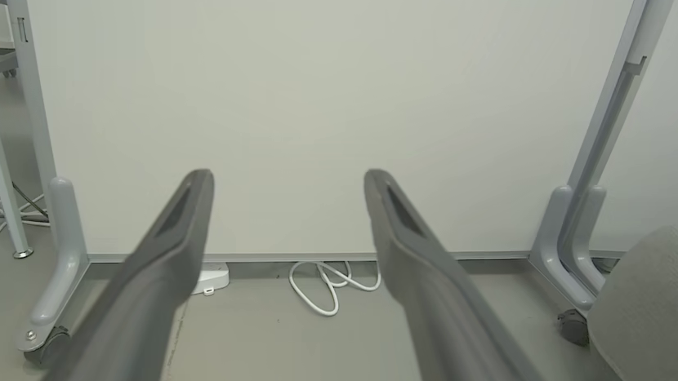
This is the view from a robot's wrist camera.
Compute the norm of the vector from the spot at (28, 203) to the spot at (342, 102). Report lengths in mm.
894 millimeters
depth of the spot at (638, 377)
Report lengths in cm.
57.1 centimeters
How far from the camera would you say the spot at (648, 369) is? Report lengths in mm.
558 millimeters
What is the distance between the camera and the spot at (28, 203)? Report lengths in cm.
96.6 centimeters
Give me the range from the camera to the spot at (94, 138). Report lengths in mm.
626 millimeters
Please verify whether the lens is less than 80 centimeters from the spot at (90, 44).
yes
